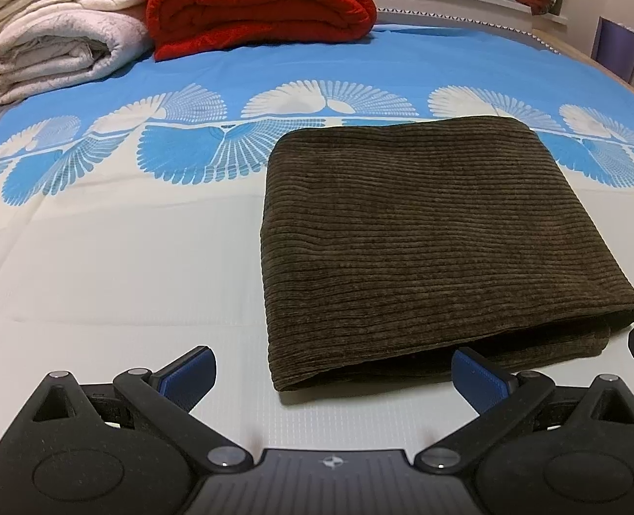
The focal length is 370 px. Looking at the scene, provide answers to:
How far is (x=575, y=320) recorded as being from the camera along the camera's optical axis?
238mm

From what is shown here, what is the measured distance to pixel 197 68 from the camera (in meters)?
0.712

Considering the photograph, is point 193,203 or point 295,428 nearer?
point 295,428

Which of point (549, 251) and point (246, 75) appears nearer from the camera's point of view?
point (549, 251)

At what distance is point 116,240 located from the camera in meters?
0.349

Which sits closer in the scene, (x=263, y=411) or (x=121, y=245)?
(x=263, y=411)

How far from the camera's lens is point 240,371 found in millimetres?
256

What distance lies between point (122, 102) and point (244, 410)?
655 mm

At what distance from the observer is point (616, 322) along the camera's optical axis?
10.00 inches

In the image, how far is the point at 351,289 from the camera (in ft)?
0.766

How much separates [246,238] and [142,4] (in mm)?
853

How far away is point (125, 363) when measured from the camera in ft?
0.843

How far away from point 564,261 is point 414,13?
52.29 inches

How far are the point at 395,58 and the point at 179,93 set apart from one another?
1.594ft

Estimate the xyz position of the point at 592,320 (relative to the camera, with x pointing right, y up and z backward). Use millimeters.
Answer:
(233, -53, -240)

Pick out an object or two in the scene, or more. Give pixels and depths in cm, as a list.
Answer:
- bed sheet (101,268): 32.3 cm
- brown corduroy pants (434,239): 26.9 cm
- red blanket (259,0): 69.6 cm

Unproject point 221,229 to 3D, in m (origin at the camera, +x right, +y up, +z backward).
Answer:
(-0.096, 0.028, -0.357)

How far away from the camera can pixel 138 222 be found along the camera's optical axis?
1.207ft
